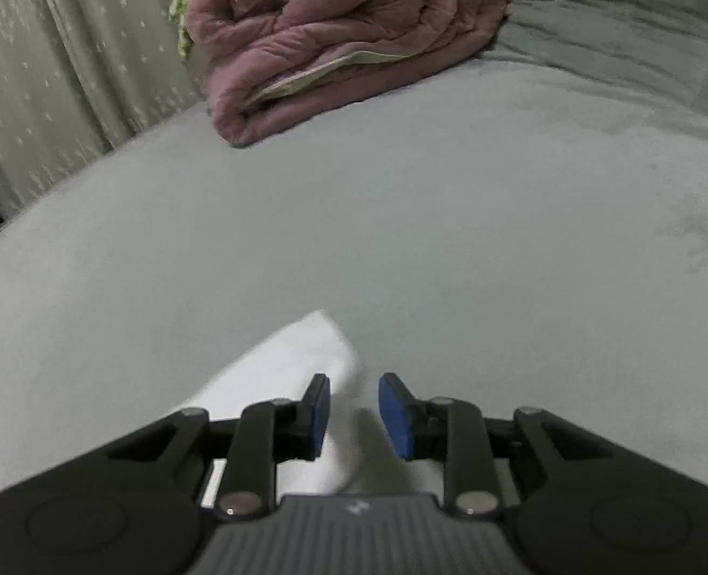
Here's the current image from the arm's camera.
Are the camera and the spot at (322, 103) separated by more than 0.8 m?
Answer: nope
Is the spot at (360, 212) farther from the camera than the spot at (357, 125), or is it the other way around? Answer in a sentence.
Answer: Of the two, the spot at (360, 212) and the spot at (357, 125), the farther is the spot at (357, 125).
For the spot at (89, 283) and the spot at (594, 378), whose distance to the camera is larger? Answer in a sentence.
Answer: When the spot at (89, 283) and the spot at (594, 378) are compared by camera distance, the farther is the spot at (89, 283).
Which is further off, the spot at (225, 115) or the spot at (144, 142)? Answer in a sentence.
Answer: From the camera's viewpoint, the farther of the spot at (225, 115) and the spot at (144, 142) is the spot at (144, 142).
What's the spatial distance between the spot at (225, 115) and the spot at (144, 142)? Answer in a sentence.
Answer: distance from the spot at (225, 115) to the spot at (144, 142) is roughly 0.577 m
